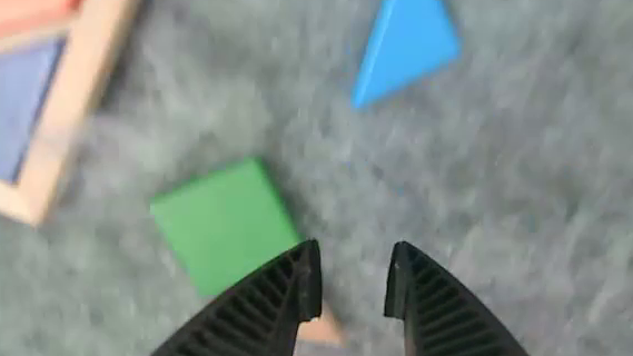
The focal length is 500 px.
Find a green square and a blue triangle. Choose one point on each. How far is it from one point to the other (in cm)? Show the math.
Green square: at (226, 223), depth ≈ 14.8 cm
Blue triangle: at (408, 28), depth ≈ 13.2 cm
Gap in the image plane ≈ 7.4 cm
Depth gap = 14.8 − 13.2 = 1.6 cm
Total distance = √(gap in the image plane² + depth gap²) = √(7.4² + 1.6²) = 7.6 cm
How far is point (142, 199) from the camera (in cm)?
15.4
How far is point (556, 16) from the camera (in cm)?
14.0
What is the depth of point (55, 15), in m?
0.13
